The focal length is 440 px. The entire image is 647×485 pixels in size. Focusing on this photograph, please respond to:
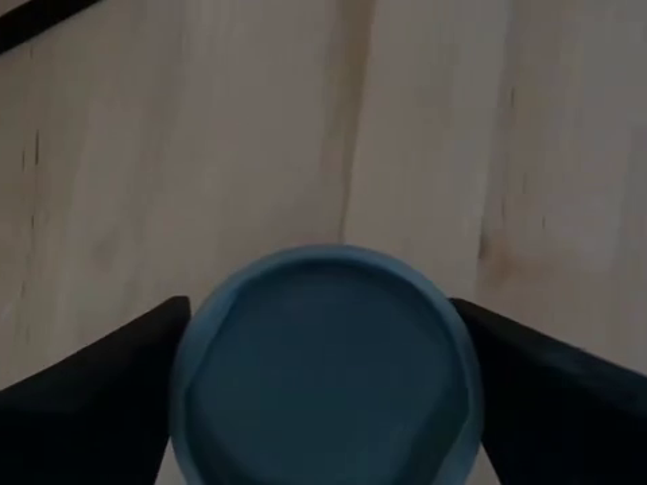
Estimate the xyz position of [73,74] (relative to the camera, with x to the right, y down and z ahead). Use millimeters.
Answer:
(-86, -58, 143)

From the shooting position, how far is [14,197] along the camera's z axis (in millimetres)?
139

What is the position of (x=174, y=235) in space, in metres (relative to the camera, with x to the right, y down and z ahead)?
(-0.051, -0.002, 0.144)

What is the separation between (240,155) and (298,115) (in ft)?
0.080

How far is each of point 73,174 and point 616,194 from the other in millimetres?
187

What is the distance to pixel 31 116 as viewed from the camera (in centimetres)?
14.1

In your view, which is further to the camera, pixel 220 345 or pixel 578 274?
pixel 578 274

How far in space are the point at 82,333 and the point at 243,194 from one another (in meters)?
0.071

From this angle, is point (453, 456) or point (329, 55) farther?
point (329, 55)

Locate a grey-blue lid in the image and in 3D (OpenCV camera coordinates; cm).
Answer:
[325, 363], at (0.0, 2.6, 9.4)

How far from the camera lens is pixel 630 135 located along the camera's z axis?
0.161 metres

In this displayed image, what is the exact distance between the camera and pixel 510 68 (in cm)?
15.8

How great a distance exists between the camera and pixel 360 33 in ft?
0.503

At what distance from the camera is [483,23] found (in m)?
0.158

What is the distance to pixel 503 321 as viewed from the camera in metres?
0.095

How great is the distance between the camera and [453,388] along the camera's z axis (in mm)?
94

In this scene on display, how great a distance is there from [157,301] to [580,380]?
12.0 cm
